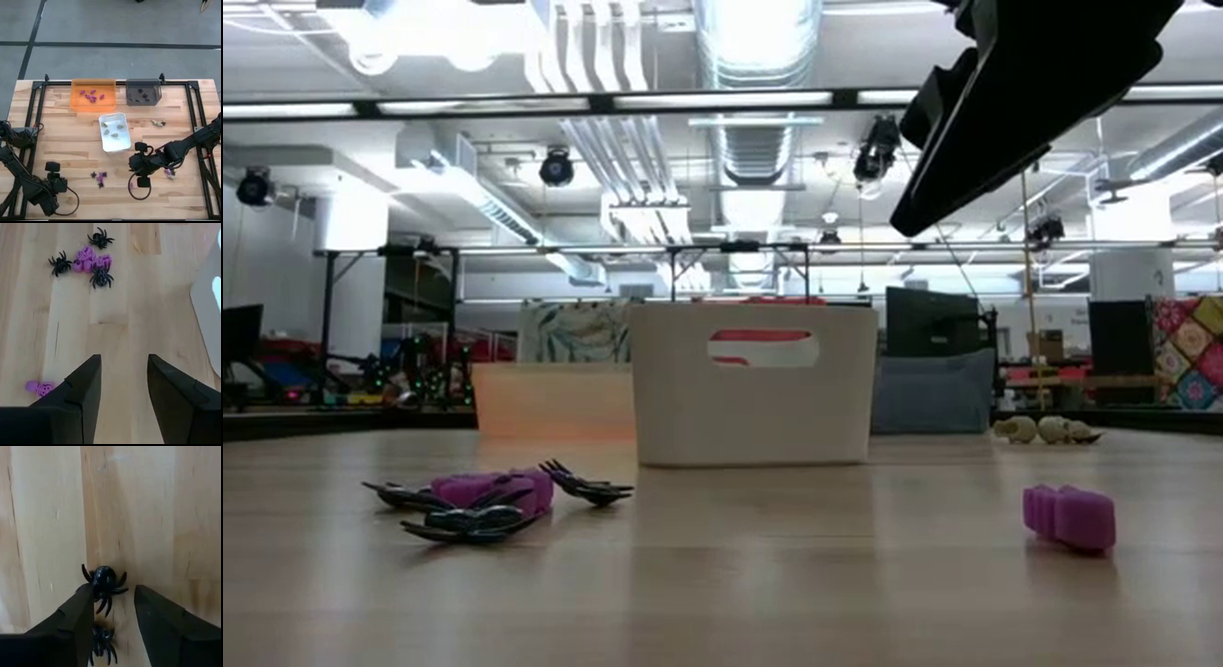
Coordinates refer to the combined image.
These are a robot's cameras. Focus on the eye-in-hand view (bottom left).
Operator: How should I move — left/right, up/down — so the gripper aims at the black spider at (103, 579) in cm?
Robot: left: 0.7 cm, up: 0.8 cm
